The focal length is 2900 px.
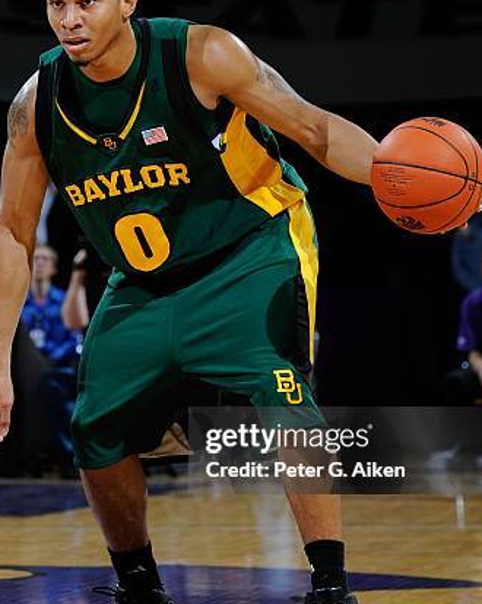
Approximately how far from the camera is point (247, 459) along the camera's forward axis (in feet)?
60.5

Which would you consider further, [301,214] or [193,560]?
[193,560]

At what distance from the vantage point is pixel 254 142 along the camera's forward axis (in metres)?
7.66

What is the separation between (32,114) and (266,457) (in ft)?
30.8

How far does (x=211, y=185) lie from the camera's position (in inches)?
297

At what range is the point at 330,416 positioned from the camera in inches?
833

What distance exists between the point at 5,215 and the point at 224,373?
73 centimetres

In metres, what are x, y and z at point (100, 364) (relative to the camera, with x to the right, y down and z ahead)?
(-0.37, 0.16, 7.56)

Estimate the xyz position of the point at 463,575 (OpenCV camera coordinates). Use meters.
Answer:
(0.79, 0.97, 10.28)

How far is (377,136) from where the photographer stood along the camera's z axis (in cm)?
2453

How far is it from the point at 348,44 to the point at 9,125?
1707cm

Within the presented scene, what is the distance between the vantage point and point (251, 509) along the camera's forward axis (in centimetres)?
1453

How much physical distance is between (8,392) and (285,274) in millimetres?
795

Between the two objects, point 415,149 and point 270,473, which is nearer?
point 415,149

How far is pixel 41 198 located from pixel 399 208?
100 centimetres

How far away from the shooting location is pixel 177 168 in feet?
24.4

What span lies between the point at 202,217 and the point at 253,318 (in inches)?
11.7

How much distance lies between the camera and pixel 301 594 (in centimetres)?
953

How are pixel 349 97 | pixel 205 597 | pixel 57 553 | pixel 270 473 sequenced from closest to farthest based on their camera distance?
pixel 205 597 → pixel 57 553 → pixel 270 473 → pixel 349 97

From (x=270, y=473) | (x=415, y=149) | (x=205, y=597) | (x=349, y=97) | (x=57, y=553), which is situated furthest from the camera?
(x=349, y=97)

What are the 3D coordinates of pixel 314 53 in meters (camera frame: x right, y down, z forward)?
(0.63, -2.11, 24.70)

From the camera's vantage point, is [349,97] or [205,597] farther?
[349,97]

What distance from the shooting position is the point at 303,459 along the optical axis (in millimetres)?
7341
